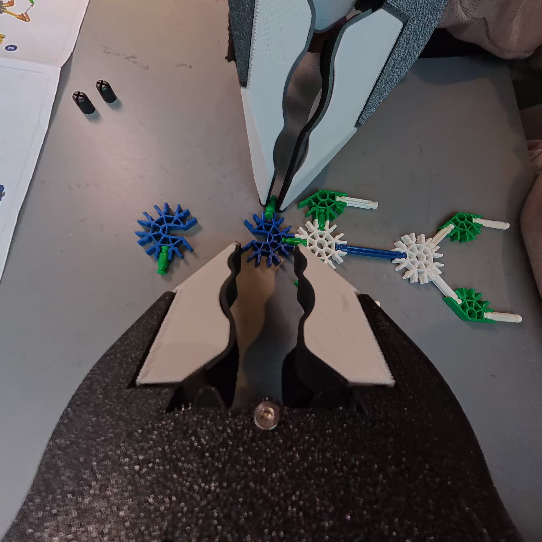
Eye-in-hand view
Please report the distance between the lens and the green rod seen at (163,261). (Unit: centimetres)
13.9
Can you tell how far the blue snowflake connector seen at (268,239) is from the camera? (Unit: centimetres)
15.7
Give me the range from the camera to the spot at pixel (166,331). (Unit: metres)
0.077
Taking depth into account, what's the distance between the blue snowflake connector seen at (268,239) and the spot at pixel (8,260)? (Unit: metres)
0.154
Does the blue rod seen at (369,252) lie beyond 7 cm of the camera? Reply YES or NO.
YES.
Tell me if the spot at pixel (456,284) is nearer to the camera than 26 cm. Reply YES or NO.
YES.
